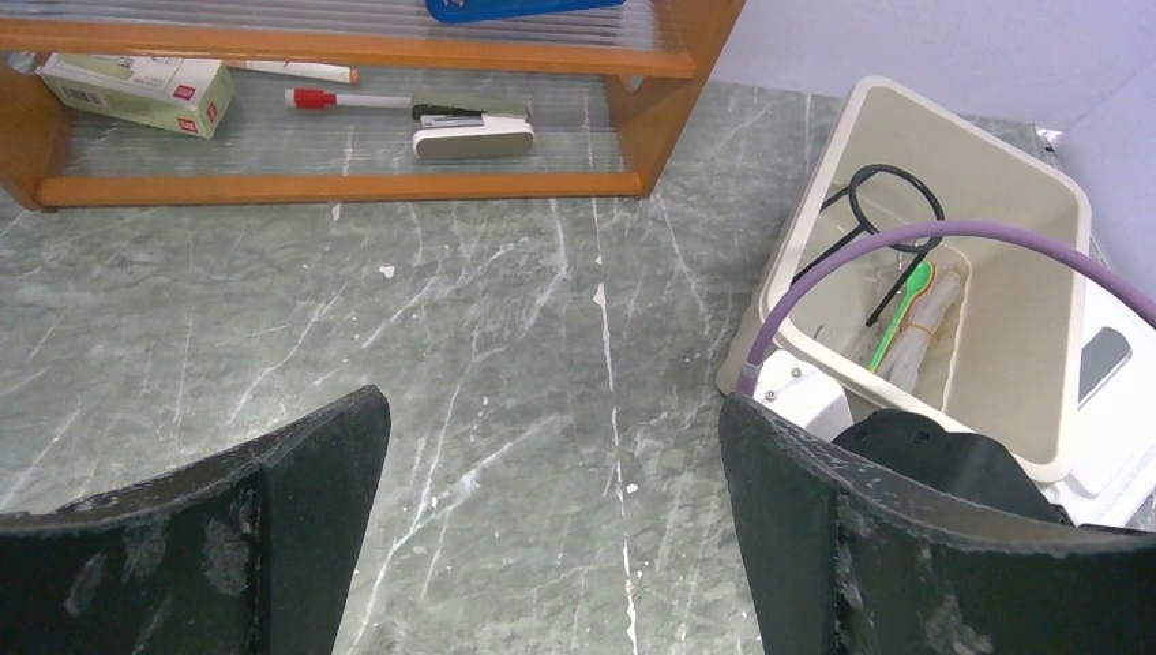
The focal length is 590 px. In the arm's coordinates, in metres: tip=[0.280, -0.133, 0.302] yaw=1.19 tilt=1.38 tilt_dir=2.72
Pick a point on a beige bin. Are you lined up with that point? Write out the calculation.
Beige bin: at (993, 389)
Spot straight below the gripper: (471, 552)
Gap right in the picture ≈ 0.372 m
Gap up in the picture ≈ 0.118 m
Picture right, in the arm's axes = (cos(yaw), sin(yaw)) = (cos(1.19), sin(1.19)) = (0.372, 0.928)
Picture up, in the arm's axes = (-sin(yaw), cos(yaw)) = (-0.928, 0.372)
Move = gap right · picture right + gap up · picture up = 0.372 · (0.372, 0.928) + 0.118 · (-0.928, 0.372) = (0.029, 0.389) m
Goal = tip + move = (0.280, -0.133) + (0.029, 0.389) = (0.309, 0.256) m
Length of the move = √(0.029² + 0.389²) = 0.390 m
Lined up (within 0.02 m)? 0.390 ≥ 0.02, so no
